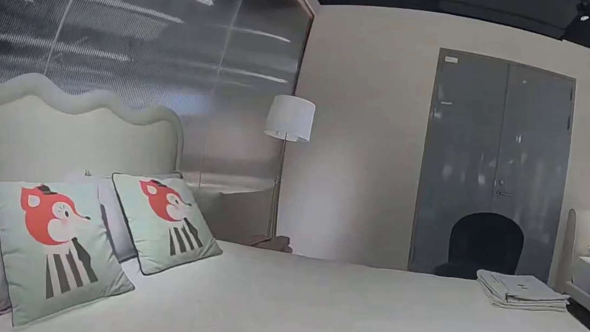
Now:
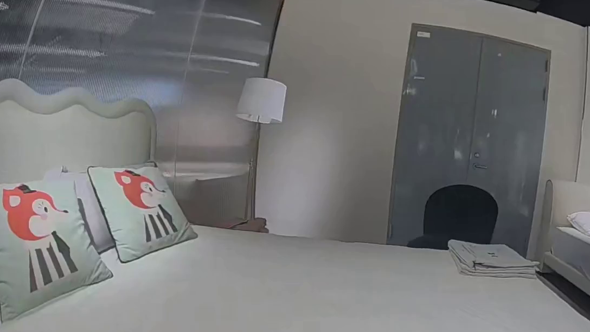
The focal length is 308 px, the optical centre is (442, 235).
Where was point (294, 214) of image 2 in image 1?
[317, 234]
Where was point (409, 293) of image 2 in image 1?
[444, 325]
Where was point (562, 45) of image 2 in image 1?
[587, 74]
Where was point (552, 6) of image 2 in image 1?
[578, 34]
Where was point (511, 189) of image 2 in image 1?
[532, 217]
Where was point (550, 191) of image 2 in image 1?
[573, 220]
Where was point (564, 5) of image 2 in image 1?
[589, 33]
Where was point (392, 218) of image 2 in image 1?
[415, 243]
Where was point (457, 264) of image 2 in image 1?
[489, 296]
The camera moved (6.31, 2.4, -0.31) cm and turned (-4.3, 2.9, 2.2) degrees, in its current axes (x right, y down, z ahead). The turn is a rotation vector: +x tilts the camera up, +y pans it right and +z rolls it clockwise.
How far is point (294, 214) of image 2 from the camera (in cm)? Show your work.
Match in image 1: (317, 234)
Lens distortion: too large to triangulate
Depth by eye ≈ 278.4 cm
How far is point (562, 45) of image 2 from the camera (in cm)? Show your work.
Match in image 1: (587, 74)
Lens distortion: too large to triangulate
Depth by eye ≈ 273.9 cm
